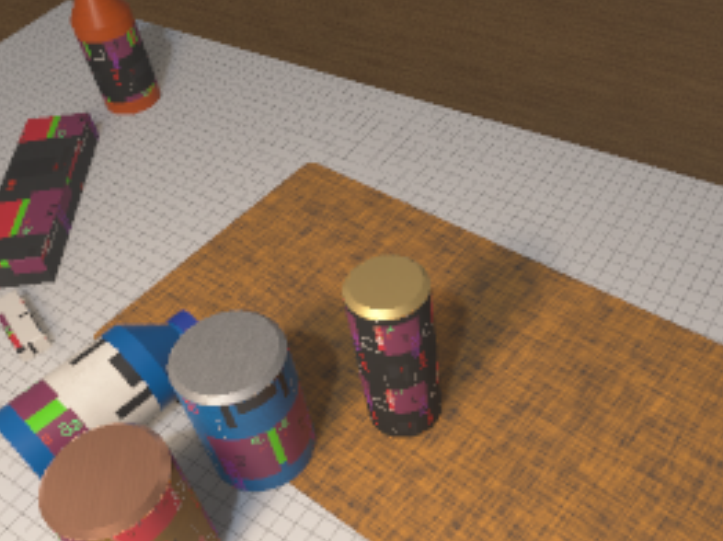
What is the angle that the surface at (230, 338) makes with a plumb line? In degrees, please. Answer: 90 deg.
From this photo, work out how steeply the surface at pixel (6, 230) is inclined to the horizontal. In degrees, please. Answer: 0 deg.
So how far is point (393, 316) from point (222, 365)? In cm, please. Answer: 11 centimeters.
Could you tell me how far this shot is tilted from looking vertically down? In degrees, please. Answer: 45 deg.
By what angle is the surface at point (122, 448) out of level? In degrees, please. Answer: 0 deg.
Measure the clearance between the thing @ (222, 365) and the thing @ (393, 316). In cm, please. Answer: 4 centimeters.
